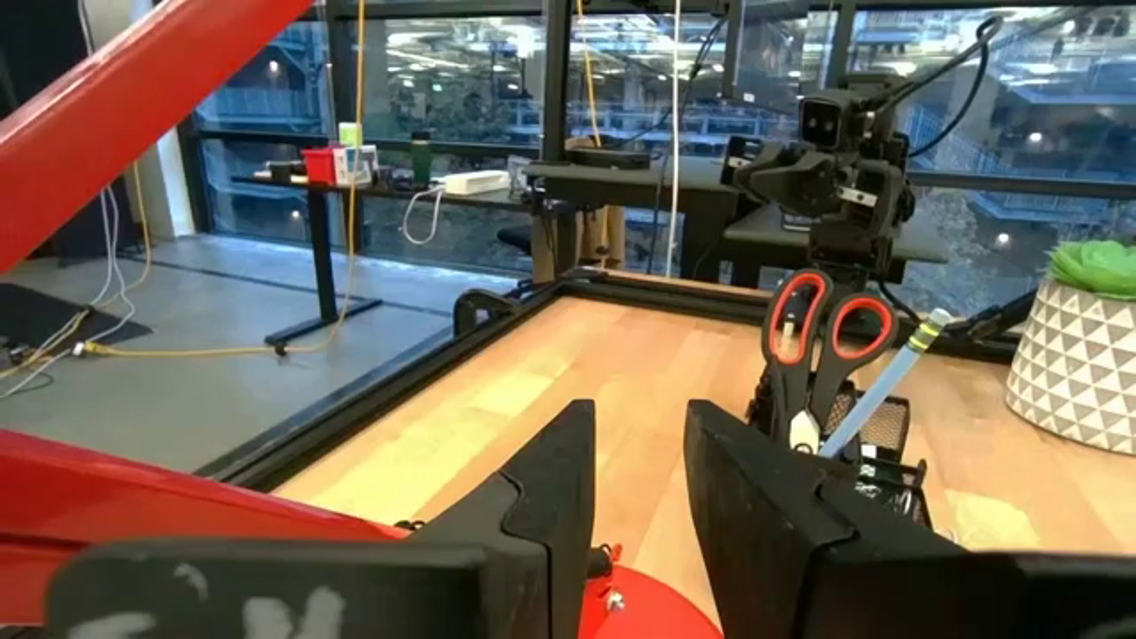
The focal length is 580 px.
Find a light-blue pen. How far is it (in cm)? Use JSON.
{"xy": [932, 325], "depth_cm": 23.3}
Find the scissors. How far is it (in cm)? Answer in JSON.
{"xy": [806, 402], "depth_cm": 34.5}
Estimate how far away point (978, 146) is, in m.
2.84
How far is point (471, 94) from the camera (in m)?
3.57
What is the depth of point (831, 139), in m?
0.54
